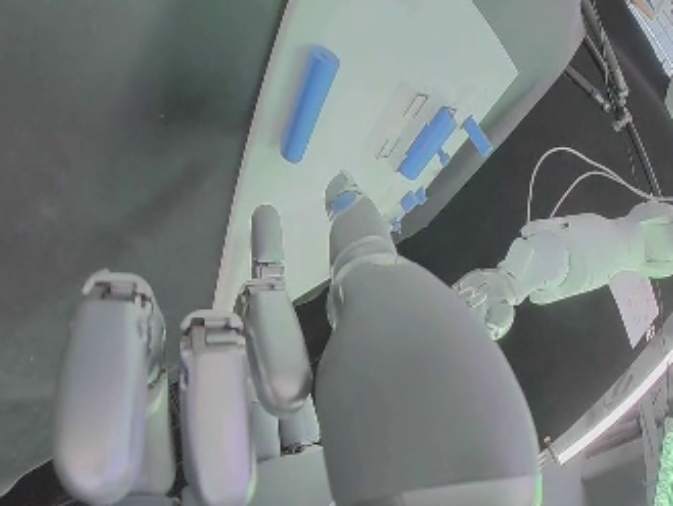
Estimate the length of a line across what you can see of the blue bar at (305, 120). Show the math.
Real size ~ 4.8 cm
Opposite edges: (293, 162), (326, 50)
Size in the image = sqrt((326 - 293)**2 + (162 - 50)**2) = 117 px
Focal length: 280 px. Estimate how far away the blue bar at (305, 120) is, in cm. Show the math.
Distance from the camera = focal length * real size / size in the image = 280 * 4.8 / 117 = 11.5 cm
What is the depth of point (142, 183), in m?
0.11
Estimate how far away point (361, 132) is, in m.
0.19
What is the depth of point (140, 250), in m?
0.14
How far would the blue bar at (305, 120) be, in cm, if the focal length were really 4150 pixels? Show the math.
Distance from the camera = focal length * real size / size in the image = 4150 * 4.8 / 117 = 170.3 cm
